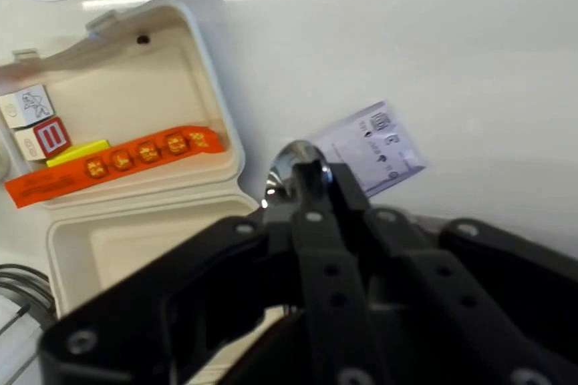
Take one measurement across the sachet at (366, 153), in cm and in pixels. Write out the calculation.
Physical span ≈ 6.2 cm
Edge pixels: (347, 117), (385, 189)
Apparent span = √((385 - 347)² + (189 - 117)²) = 81 px
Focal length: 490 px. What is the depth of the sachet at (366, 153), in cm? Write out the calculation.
Distance = focal length × physical span / apparent span = 490 × 6.2 / 81 = 37.5 cm
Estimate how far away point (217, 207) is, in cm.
41.6
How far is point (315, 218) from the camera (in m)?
0.127
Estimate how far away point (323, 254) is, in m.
0.103
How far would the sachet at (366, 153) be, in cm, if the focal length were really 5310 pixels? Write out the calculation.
Distance = focal length × physical span / apparent span = 5310 × 6.2 / 81 = 406.4 cm
